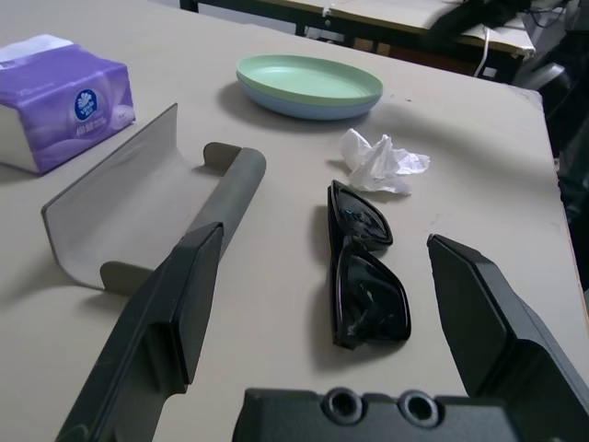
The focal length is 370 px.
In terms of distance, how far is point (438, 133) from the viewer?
0.46m

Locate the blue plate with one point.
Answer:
(304, 109)

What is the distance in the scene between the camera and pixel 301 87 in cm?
50.0

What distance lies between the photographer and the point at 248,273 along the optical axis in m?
0.25

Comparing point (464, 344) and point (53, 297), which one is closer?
point (464, 344)

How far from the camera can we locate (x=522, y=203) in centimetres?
35.5

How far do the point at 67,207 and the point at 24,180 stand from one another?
0.13 m

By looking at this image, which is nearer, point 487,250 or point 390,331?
point 390,331

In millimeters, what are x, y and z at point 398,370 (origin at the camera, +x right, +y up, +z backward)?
(59, -83, -205)

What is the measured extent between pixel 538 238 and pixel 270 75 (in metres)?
0.38

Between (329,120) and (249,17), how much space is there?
121.7 centimetres

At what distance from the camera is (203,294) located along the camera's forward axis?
0.10 metres

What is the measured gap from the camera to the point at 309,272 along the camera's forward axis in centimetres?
25.3

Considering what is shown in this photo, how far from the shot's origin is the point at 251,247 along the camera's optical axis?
265mm

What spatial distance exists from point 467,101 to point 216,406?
0.58 metres

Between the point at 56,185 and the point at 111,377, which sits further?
the point at 56,185

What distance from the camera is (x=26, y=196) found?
0.27 metres

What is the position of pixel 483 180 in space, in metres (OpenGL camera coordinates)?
(0.200, 0.046, -0.382)

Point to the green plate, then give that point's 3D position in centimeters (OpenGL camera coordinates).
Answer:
(309, 78), at (2.1, 21.3, -52.7)
